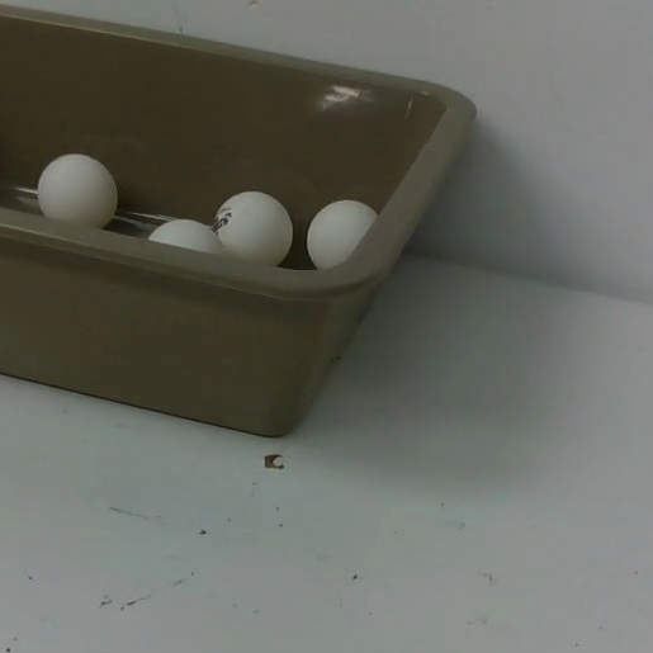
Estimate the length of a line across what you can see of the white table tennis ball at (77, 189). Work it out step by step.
Real size: about 3.9 cm
Endpoints: (40, 180), (116, 199)
Apparent size = sqrt((116 - 40)^2 + (199 - 180)^2) = 78 px
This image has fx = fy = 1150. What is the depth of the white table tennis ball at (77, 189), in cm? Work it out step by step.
Distance from the camera = focal length * real size / apparent size = 1150 * 3.9 / 78 = 57.5 cm
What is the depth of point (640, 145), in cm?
56.1
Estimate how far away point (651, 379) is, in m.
0.538
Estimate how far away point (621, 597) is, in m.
0.419
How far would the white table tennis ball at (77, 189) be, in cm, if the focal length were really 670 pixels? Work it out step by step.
Distance from the camera = focal length * real size / apparent size = 670 * 3.9 / 78 = 33.5 cm
